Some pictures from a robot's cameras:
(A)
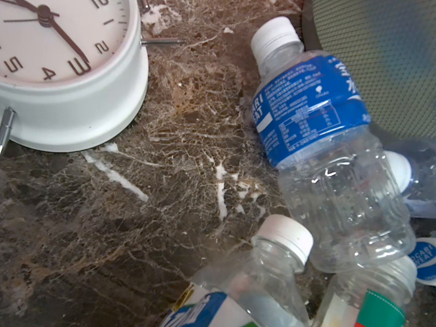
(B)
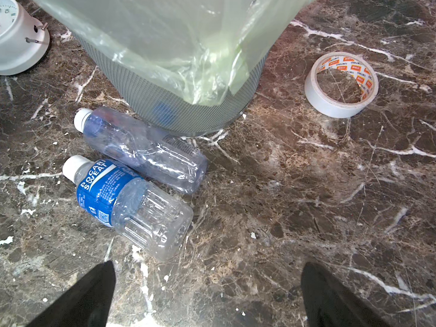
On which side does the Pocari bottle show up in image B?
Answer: left
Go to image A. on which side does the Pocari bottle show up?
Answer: right
